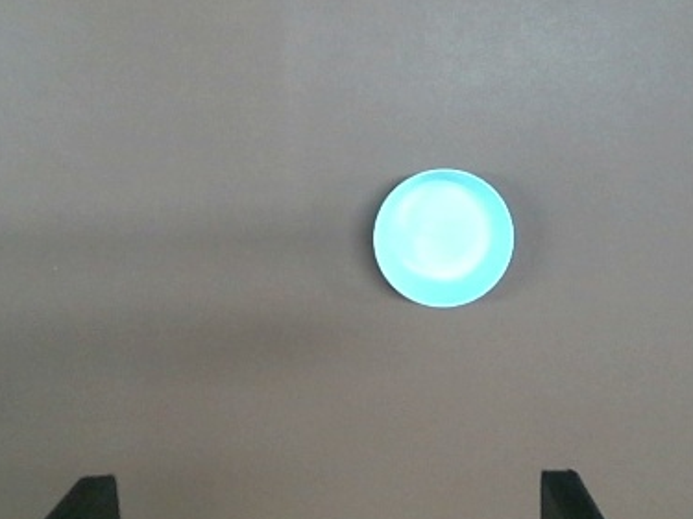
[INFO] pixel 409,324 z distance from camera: 26in
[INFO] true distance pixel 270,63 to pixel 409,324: 10in
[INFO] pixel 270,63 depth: 25in
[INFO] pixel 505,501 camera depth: 27in
